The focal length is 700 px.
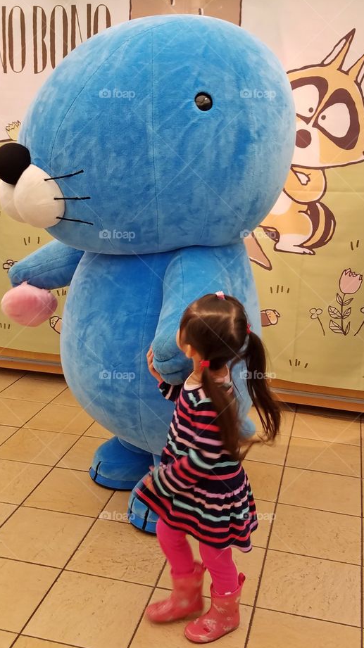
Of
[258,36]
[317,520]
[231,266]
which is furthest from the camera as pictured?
[258,36]

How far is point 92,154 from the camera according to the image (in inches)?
78.1

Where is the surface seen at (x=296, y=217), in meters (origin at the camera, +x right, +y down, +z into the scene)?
(0.55, -0.51, 3.38)

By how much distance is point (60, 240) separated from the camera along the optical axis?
88.4 inches

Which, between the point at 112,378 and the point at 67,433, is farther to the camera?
the point at 67,433

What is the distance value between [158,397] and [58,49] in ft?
6.68

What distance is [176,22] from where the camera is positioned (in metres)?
2.09

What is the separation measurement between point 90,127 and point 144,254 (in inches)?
17.4

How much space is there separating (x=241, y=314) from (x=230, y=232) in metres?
0.41

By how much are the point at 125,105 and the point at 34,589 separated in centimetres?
152

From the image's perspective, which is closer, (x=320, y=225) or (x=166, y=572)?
(x=166, y=572)

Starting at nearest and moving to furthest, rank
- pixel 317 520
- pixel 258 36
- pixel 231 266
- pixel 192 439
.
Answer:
1. pixel 192 439
2. pixel 231 266
3. pixel 317 520
4. pixel 258 36

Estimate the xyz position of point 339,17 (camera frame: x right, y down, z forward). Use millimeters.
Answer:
(685, -1339, 3106)

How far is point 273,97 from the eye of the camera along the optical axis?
82.9 inches

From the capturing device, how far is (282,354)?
356 cm

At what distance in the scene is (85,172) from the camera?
2007mm

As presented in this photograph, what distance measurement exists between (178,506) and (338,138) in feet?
6.57

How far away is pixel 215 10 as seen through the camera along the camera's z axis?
10.5ft

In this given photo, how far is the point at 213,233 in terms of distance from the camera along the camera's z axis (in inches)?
83.1

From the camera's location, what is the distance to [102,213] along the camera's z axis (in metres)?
2.06

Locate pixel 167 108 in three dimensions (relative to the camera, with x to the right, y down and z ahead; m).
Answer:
(-0.04, -0.60, 1.96)

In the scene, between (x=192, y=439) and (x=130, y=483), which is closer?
(x=192, y=439)

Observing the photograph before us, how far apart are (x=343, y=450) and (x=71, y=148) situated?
6.55ft
